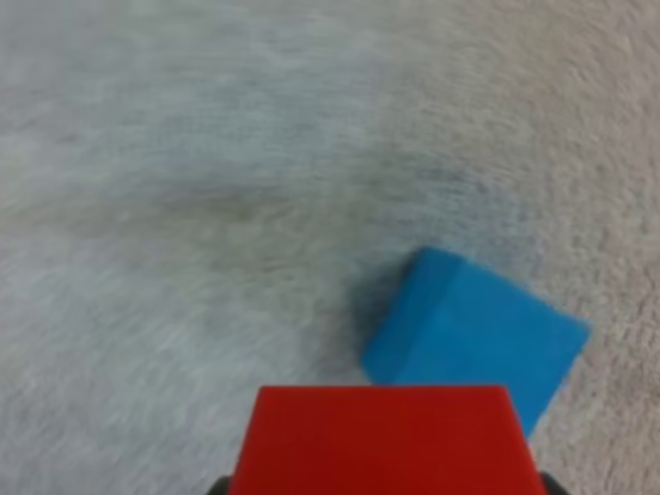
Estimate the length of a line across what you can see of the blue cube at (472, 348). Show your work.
Real span ≈ 5.4 cm
Opposite edges: (391, 303), (554, 393)
Span in pixels = √((554 - 391)² + (393 - 303)²) = 186 px
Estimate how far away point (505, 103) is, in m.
0.213
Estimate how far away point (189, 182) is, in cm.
20.4
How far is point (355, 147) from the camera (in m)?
0.209
